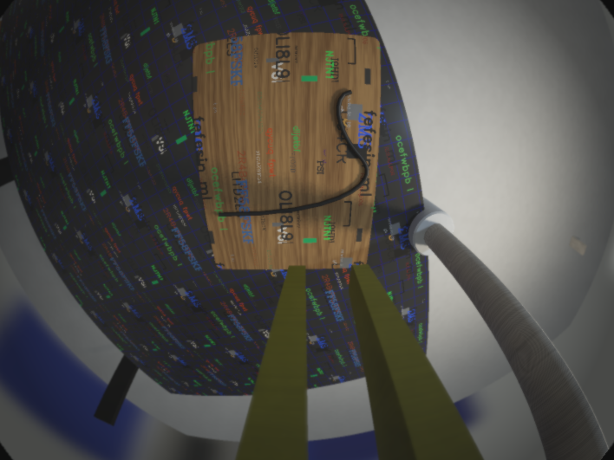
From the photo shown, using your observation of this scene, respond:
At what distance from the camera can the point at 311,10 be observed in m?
0.233

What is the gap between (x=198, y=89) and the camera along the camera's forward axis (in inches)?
10.98

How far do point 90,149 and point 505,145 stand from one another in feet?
5.817

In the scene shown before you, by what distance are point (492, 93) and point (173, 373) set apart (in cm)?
197.2

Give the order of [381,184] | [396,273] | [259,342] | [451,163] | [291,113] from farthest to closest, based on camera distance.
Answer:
[451,163]
[259,342]
[396,273]
[381,184]
[291,113]

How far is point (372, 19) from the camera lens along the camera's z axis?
0.238 metres

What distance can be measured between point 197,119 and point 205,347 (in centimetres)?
55.0

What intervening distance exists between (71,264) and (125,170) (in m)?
0.411

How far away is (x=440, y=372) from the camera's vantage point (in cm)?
198.8

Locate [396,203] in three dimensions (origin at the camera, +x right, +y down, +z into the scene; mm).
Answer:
(151, -45, 369)

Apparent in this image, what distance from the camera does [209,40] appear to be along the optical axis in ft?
0.805

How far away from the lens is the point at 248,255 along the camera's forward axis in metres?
0.403

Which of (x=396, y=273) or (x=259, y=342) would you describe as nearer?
(x=396, y=273)

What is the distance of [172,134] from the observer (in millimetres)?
307

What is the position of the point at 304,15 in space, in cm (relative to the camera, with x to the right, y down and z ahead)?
(-0.3, -31.4, 23.6)

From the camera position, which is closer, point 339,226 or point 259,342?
point 339,226

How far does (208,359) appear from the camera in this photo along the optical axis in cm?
55.7

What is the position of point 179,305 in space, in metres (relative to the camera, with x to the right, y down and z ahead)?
(-0.296, 0.174, 0.462)

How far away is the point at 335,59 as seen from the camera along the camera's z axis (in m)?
0.269

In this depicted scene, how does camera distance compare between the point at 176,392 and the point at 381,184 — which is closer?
the point at 381,184

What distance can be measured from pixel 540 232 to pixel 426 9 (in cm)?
184.7

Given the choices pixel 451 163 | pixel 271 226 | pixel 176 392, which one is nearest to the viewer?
pixel 271 226

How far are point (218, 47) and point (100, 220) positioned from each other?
42.0 cm
